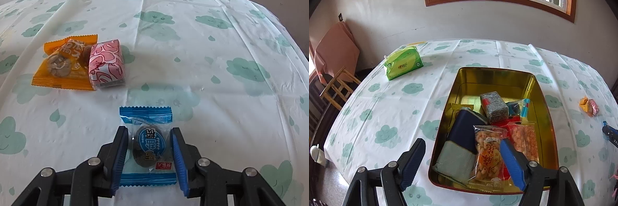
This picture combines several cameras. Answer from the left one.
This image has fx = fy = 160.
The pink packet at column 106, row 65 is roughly 3.3 cm across.
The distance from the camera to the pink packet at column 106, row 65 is 14.3 cm.
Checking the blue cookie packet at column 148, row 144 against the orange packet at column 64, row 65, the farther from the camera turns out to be the orange packet.
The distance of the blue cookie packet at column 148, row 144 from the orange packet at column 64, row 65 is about 11.1 cm.
